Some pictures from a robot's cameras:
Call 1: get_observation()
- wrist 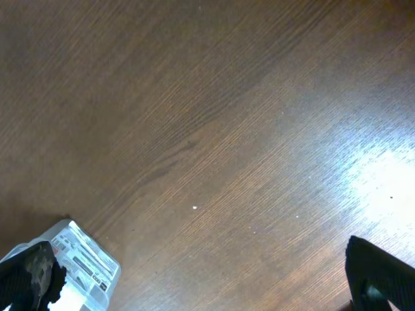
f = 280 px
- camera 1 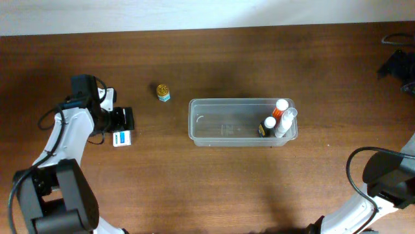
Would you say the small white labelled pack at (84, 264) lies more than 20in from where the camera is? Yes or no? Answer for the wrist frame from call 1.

no

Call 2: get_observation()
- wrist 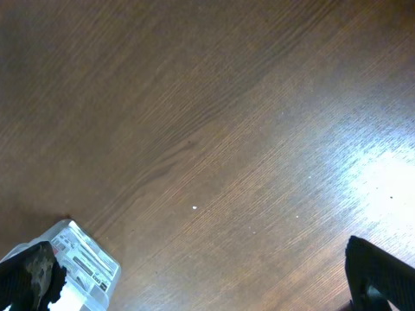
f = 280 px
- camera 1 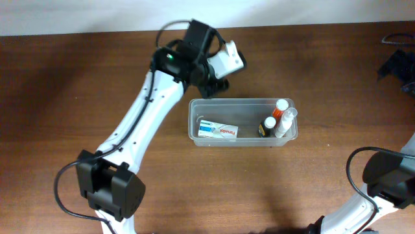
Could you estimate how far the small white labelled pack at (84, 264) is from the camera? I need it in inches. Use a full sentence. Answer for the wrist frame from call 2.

Seen from the camera, the small white labelled pack at (84, 264) lies at a depth of 13.4in.

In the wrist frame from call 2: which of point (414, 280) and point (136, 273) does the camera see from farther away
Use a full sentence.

Of the two, point (414, 280) and point (136, 273), the farther is point (136, 273).

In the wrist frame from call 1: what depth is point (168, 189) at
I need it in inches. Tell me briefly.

Looking through the camera, point (168, 189) is about 14.4in away.

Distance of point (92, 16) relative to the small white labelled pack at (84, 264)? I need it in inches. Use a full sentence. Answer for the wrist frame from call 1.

A straight line from the small white labelled pack at (84, 264) to point (92, 16) would be 11.9in long.

